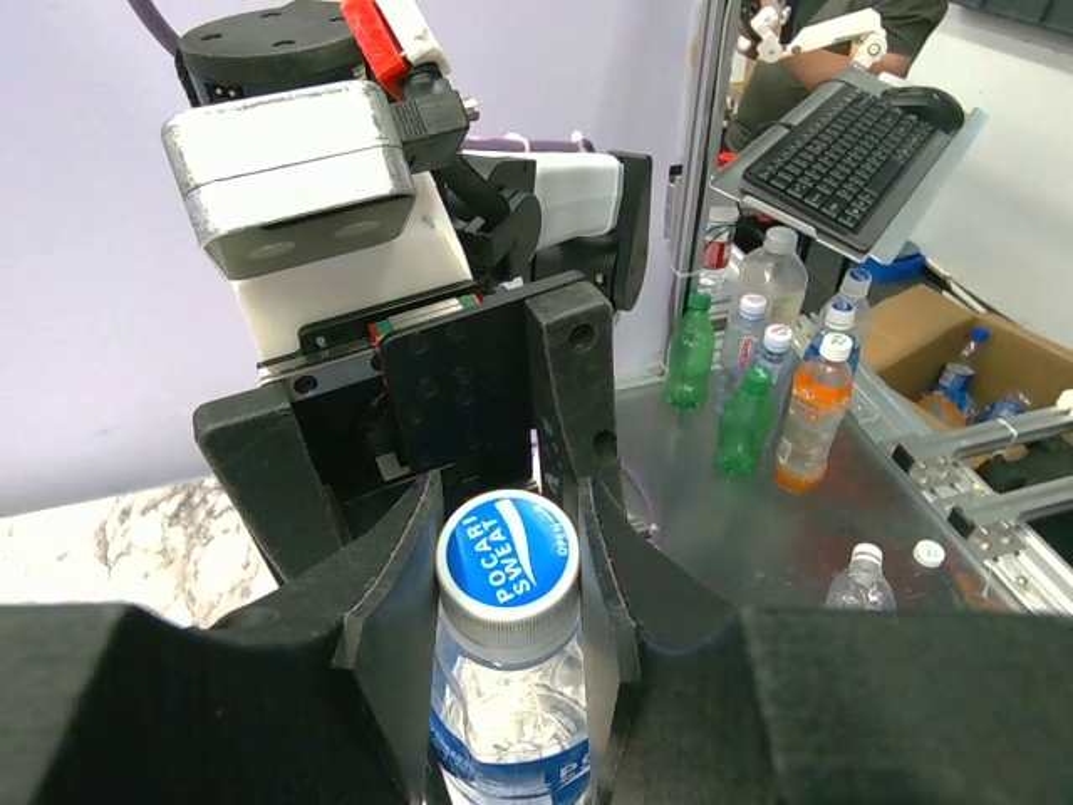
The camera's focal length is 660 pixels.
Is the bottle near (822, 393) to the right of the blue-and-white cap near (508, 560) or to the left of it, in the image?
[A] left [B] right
[B]
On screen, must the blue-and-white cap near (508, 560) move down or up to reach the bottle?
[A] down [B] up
[B]
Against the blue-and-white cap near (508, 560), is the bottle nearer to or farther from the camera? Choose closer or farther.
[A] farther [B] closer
[A]
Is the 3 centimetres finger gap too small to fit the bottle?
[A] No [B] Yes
[B]
